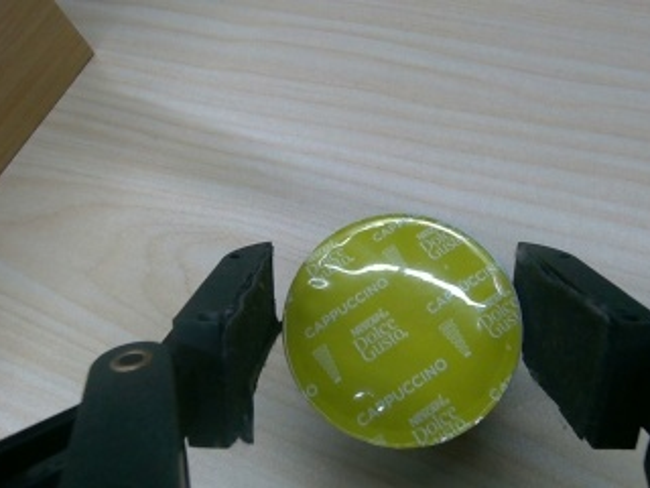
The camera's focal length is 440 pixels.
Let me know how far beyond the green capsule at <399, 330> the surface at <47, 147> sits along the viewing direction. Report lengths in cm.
10.5
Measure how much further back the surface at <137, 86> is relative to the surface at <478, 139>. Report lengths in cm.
3.8
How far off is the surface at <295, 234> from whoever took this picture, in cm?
15.1
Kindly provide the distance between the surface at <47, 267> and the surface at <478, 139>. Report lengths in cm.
16.0
